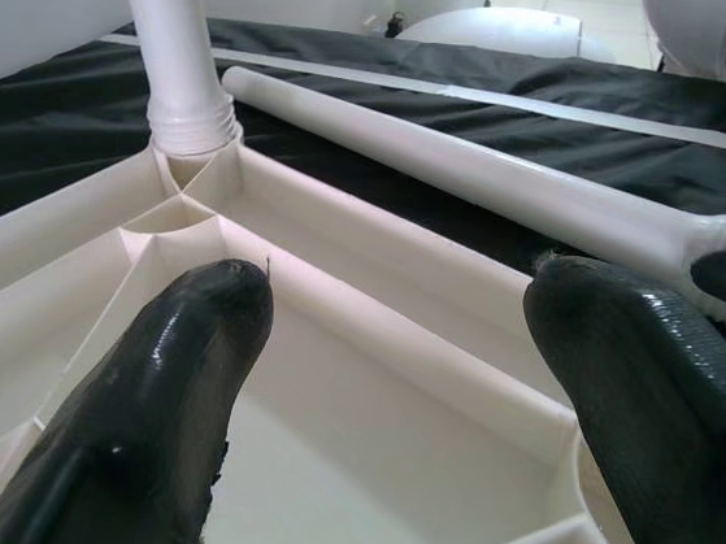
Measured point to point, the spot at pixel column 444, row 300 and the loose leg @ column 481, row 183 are 9 centimeters apart.
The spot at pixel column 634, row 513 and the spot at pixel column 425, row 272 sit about 17 centimeters from each other.
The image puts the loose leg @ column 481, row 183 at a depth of 29 centimeters.
